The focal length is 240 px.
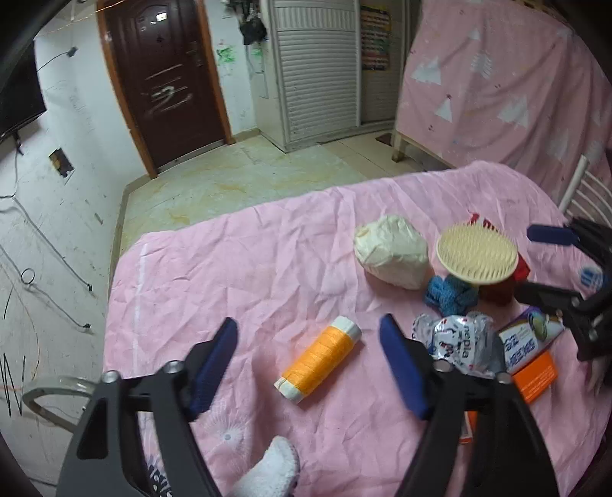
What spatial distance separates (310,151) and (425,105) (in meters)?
0.980

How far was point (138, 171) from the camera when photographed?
1.685m

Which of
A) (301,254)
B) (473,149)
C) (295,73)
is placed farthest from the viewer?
(295,73)

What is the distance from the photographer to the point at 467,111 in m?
0.903

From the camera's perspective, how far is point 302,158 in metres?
1.705

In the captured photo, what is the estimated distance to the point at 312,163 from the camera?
1.650 metres

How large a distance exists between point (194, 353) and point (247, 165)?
6.104ft

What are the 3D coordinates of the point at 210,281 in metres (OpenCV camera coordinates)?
(-0.073, 0.016, 0.166)

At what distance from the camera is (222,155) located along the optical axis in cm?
187.8

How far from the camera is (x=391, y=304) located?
0.150m

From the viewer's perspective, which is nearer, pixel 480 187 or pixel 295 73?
pixel 480 187

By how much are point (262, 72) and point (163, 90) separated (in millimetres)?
895

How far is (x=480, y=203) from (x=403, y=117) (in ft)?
4.954

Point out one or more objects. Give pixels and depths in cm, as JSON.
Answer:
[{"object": "orange spool", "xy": [318, 359], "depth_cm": 11.9}, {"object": "brush", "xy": [477, 252], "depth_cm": 11.9}, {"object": "blue yarn", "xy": [450, 294], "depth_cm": 13.0}, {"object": "cream wad", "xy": [392, 258], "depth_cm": 13.1}, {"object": "pink sheet", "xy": [245, 268], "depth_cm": 17.2}, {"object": "crumpled wrapper", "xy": [459, 340], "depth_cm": 10.5}]

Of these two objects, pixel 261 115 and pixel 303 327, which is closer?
pixel 303 327

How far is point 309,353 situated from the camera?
12.2 cm

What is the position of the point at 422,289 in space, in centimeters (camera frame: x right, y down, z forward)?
(8.3, 2.1, 15.5)

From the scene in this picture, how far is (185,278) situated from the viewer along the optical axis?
0.552 ft
